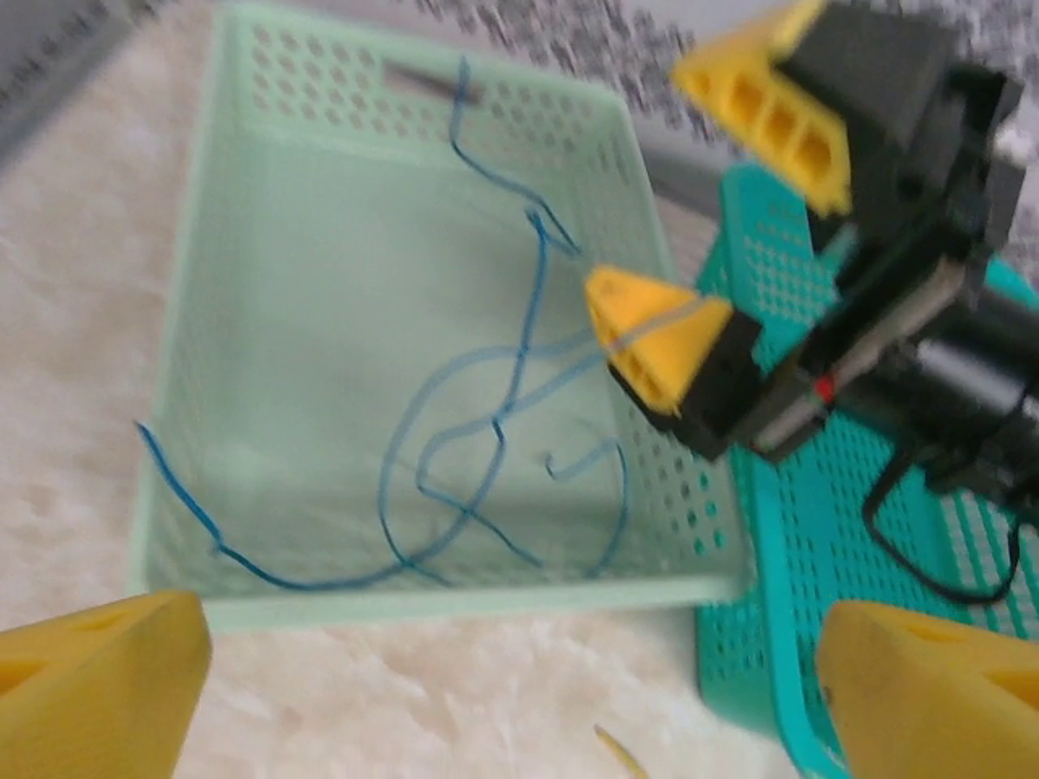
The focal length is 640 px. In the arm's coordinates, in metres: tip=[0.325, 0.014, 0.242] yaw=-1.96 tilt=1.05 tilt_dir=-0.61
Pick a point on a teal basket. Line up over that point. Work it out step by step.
Teal basket: at (817, 552)
Where the gripper would land: (325, 731)
Offset right in the picture ≈ 0.289 m
Offset up in the picture ≈ 0.110 m
Picture right, in the arm's axes = (cos(yaw), sin(yaw)) = (cos(-1.96), sin(-1.96)) = (-0.379, -0.925)
Picture up, in the arm's axes = (-sin(yaw), cos(yaw)) = (0.925, -0.379)
Move = offset right * picture right + offset up * picture up = 0.289 * (-0.379, -0.925) + 0.110 * (0.925, -0.379) = (-0.008, -0.309) m
New position = tip + move = (0.325, 0.014) + (-0.008, -0.309) = (0.317, -0.295) m
Length of the move = sqrt((-0.008)^2 + (-0.309)^2) = 0.309 m
Lined up to begin with (within 0.02 m)? 0.309 >= 0.02, so no
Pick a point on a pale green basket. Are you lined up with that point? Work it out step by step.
Pale green basket: at (348, 260)
Where the gripper would land: (325, 731)
Offset right in the picture ≈ -0.027 m (measured in the arm's xy plane; from this camera angle, the point appears right of the landing spot)
Offset up in the picture ≈ 0.257 m
Picture right, in the arm's axes = (cos(yaw), sin(yaw)) = (cos(-1.96), sin(-1.96)) = (-0.379, -0.925)
Picture up, in the arm's axes = (-sin(yaw), cos(yaw)) = (0.925, -0.379)
Move = offset right * picture right + offset up * picture up = -0.027 * (-0.379, -0.925) + 0.257 * (0.925, -0.379) = (0.248, -0.072) m
New position = tip + move = (0.325, 0.014) + (0.248, -0.072) = (0.573, -0.058) m
Length of the move = sqrt(0.248^2 + (-0.072)^2) = 0.258 m
Lined up (within 0.02 m)? 0.258 >= 0.02, so no
